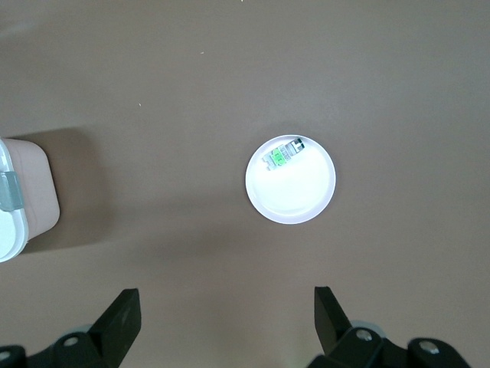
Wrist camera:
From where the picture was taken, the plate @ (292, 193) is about 0.627m away.
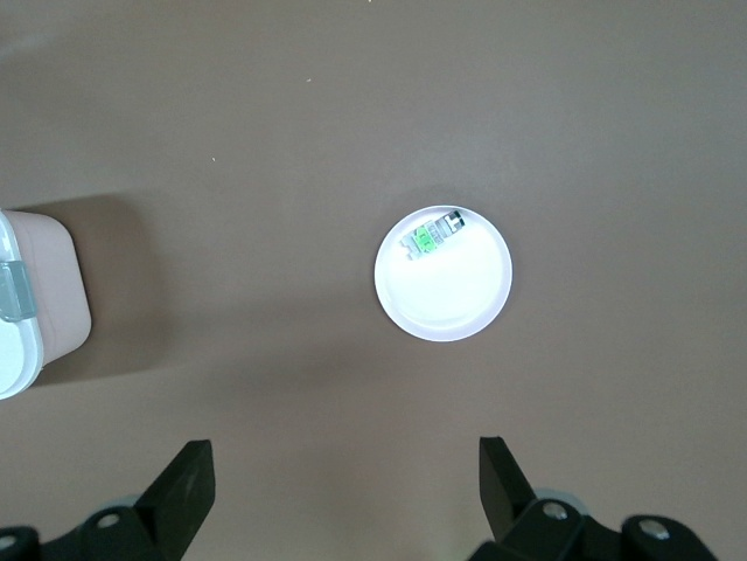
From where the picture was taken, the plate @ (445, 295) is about 0.627m away.
